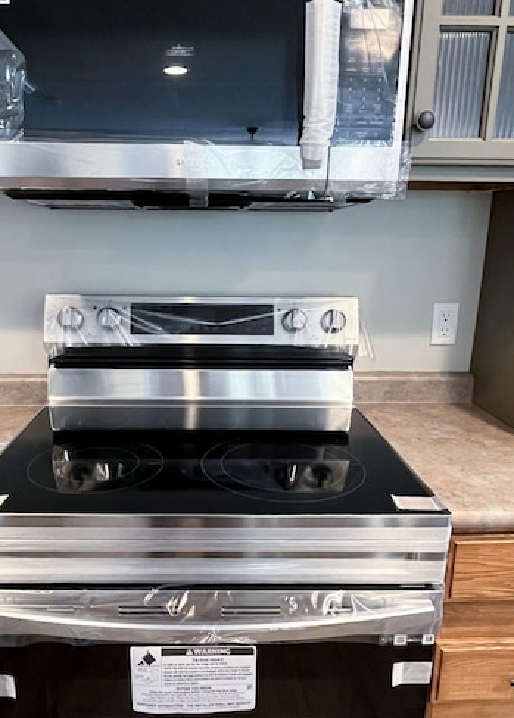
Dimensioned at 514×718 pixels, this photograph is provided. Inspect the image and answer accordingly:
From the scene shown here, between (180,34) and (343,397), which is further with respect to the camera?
(343,397)

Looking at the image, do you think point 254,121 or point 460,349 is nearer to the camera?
point 254,121

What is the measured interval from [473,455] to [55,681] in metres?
0.95

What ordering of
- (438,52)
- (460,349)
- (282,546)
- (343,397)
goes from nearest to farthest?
(282,546)
(438,52)
(343,397)
(460,349)

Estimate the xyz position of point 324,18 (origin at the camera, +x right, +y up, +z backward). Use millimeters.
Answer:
(111, 584, -992)

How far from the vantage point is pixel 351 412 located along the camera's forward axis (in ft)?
4.62

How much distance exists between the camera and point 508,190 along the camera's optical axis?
58.4 inches

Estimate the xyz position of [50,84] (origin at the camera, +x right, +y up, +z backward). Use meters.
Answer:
(-0.37, 0.49, -0.97)

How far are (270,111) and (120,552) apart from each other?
0.81m

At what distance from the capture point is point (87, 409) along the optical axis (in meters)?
1.31

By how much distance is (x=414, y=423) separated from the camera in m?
1.49

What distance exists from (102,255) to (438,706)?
1.24 metres

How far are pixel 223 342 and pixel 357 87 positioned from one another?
615mm

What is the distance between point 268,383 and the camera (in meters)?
1.35

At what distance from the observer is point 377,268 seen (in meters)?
1.57

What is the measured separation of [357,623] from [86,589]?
1.47ft

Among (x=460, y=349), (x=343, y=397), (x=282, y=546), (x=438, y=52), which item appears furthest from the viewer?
(x=460, y=349)

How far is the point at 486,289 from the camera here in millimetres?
1593

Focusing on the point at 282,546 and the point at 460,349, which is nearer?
the point at 282,546

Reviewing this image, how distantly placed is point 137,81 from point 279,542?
83 cm

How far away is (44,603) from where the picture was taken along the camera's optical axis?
2.96 ft

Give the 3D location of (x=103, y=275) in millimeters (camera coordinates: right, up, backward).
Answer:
(-409, 220, -1467)

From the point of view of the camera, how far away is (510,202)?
1.49 metres
